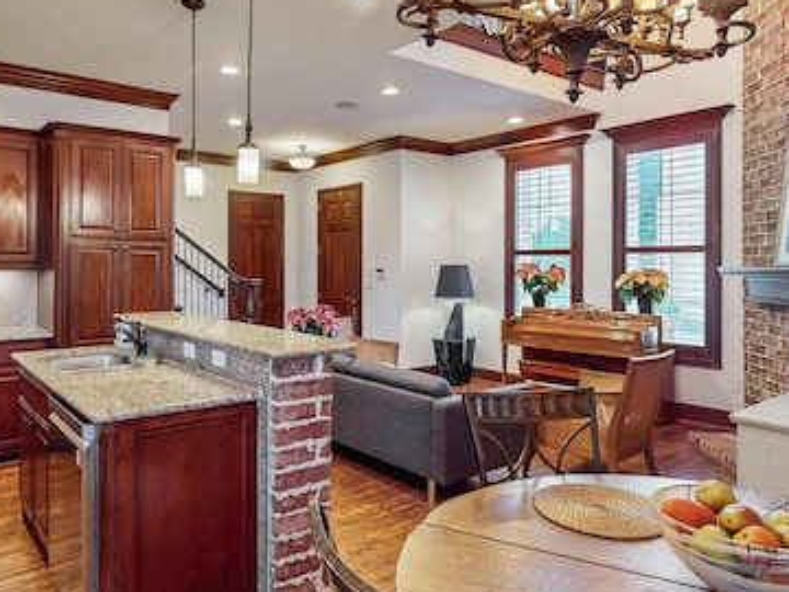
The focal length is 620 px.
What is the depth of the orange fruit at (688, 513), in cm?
124.2
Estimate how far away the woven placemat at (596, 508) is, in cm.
159.1
